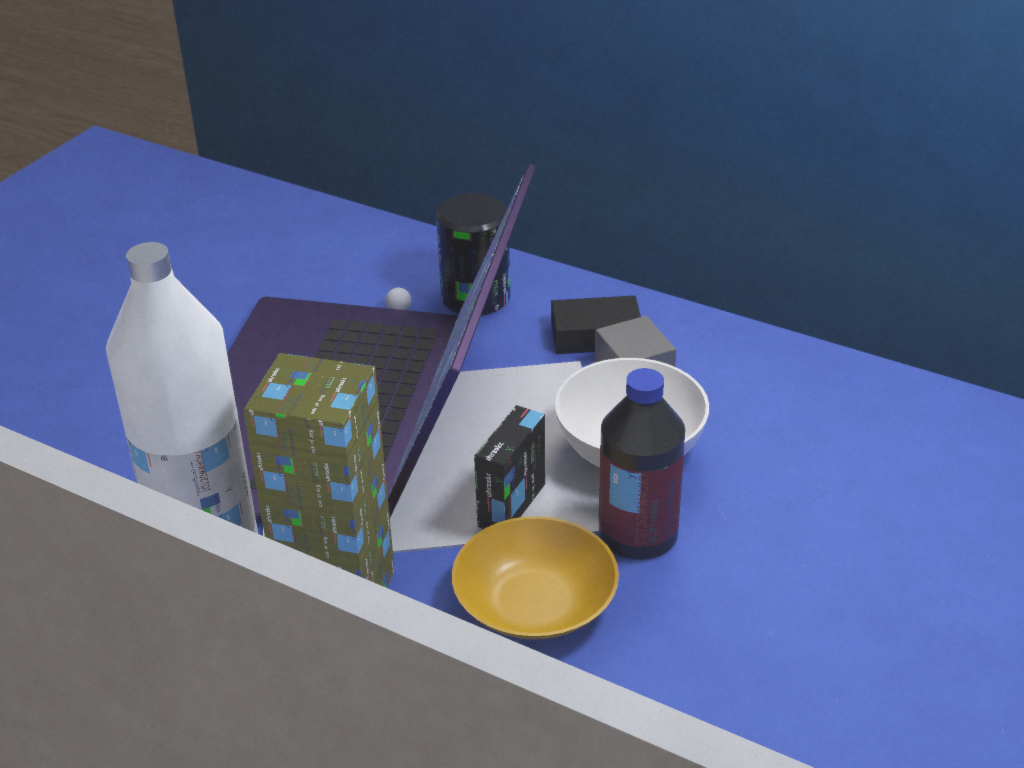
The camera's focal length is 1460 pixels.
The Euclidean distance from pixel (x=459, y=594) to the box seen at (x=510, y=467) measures 0.12 m.
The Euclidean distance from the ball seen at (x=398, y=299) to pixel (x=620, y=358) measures 0.27 m.
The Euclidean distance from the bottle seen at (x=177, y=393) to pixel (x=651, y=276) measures 0.84 m.
